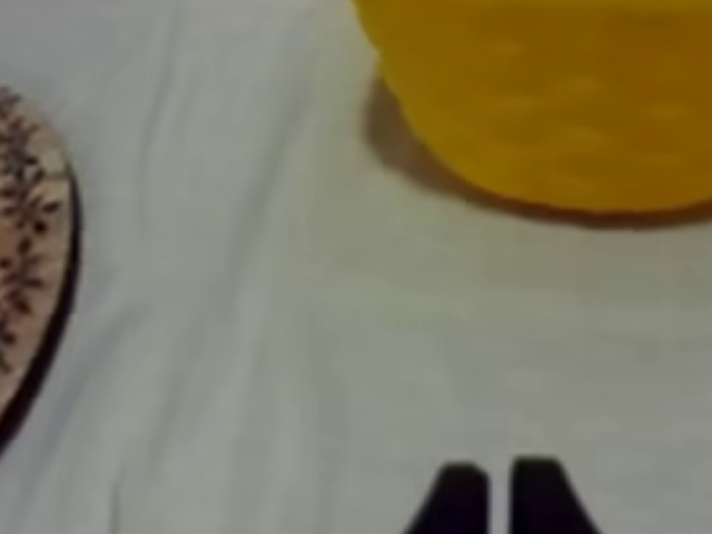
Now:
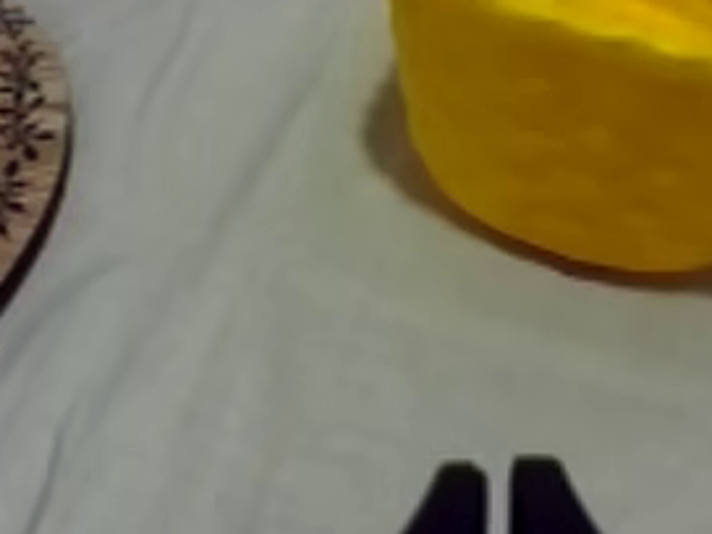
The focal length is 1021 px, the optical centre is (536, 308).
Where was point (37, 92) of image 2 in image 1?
[37, 166]
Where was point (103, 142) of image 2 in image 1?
[111, 199]
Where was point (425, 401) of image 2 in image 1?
[469, 385]
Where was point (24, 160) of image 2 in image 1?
[35, 236]
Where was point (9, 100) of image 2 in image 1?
[10, 181]
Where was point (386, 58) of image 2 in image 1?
[371, 54]
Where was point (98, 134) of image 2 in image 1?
[104, 192]
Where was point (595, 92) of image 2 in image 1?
[568, 40]
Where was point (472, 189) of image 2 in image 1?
[477, 163]
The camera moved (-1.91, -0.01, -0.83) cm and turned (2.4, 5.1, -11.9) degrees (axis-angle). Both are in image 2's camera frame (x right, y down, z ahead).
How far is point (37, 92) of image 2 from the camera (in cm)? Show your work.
Match in image 1: (37, 166)
Lens distortion: too large to triangulate
Estimated depth ≈ 35.6 cm
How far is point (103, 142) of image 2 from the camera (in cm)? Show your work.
Match in image 1: (111, 199)
Lens distortion: too large to triangulate
Estimated depth ≈ 36.1 cm
